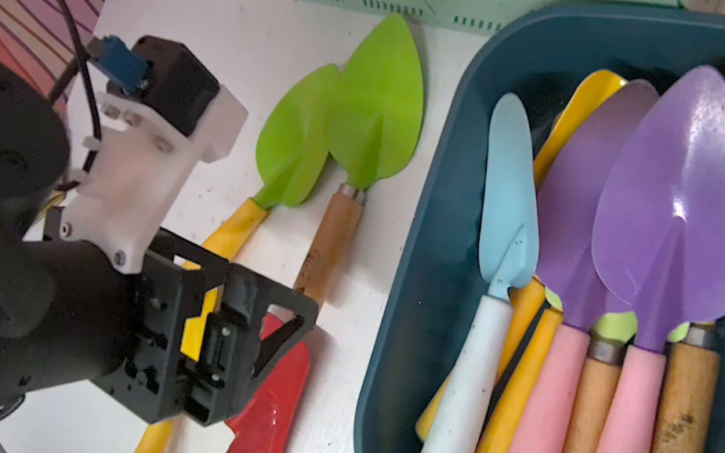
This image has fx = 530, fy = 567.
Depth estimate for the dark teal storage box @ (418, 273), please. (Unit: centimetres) 27.2
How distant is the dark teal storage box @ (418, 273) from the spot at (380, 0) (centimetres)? 19.6
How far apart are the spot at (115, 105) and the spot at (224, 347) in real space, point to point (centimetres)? 10.8
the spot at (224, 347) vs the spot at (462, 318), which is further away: spot at (462, 318)
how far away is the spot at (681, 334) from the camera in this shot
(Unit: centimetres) 21.4
